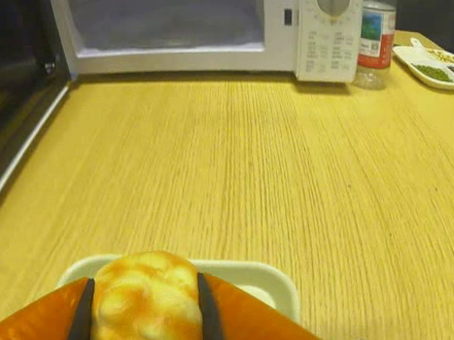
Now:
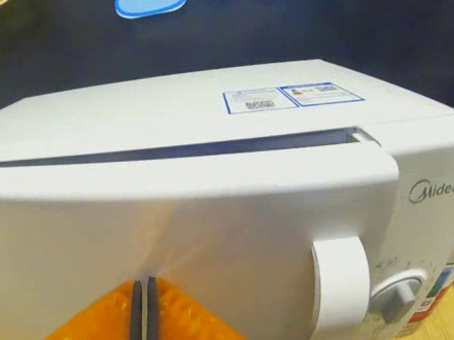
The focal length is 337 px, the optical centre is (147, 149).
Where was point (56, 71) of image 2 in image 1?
out of view
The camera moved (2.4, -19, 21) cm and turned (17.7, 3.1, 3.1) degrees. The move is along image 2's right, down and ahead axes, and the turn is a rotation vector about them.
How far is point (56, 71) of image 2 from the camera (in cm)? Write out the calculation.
Match in image 1: out of view, so can't triangulate
Estimated depth ~ 53.6 cm
